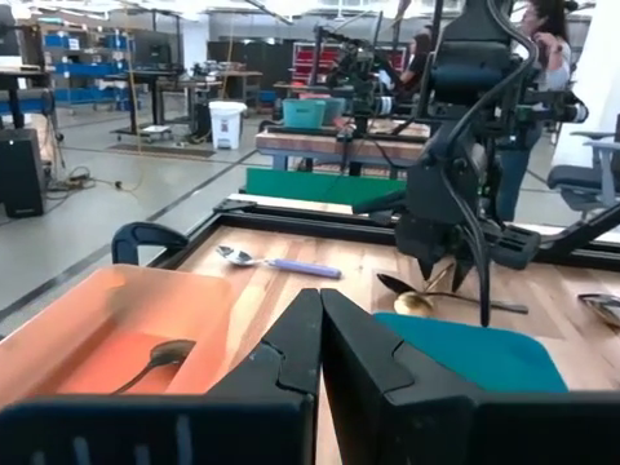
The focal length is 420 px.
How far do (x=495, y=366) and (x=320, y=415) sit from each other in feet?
0.47

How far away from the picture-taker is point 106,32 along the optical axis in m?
5.05

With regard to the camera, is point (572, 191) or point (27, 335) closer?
point (27, 335)

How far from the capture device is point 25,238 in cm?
268.6

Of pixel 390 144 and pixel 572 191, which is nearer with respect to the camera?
pixel 390 144

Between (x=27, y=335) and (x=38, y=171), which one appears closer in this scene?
(x=27, y=335)

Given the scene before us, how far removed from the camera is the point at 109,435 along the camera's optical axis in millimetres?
33

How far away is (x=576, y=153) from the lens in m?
3.56

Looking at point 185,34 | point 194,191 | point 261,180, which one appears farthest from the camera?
point 185,34

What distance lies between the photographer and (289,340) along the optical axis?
0.241 feet

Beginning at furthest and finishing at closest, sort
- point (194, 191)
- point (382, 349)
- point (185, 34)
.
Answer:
1. point (185, 34)
2. point (194, 191)
3. point (382, 349)

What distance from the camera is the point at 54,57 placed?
4.86 meters

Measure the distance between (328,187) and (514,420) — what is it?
152.2 cm

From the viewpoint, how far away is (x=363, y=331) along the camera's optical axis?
79mm

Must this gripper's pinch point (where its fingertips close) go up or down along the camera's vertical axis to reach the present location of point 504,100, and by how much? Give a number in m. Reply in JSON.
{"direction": "up", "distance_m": 0.135}

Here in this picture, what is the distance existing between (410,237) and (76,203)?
3.60 meters

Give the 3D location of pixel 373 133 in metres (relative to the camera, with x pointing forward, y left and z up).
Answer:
(1.794, -0.267, 0.418)

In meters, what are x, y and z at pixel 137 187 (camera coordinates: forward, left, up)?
(3.877, 1.642, 0.424)

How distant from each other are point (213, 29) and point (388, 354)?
6020 millimetres

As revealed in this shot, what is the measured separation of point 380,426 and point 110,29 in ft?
19.89

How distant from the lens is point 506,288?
0.54 meters

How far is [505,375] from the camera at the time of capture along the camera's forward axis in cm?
33.5

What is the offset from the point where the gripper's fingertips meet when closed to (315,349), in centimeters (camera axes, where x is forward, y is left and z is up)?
(-3.9, 0.2, 0.0)

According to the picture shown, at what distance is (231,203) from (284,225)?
12.1 centimetres

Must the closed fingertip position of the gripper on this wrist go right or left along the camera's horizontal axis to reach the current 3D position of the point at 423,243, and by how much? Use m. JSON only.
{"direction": "right", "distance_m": 0.108}

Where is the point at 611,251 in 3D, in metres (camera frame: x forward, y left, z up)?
(0.648, -0.449, -0.028)

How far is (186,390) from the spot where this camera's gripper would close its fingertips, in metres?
0.20
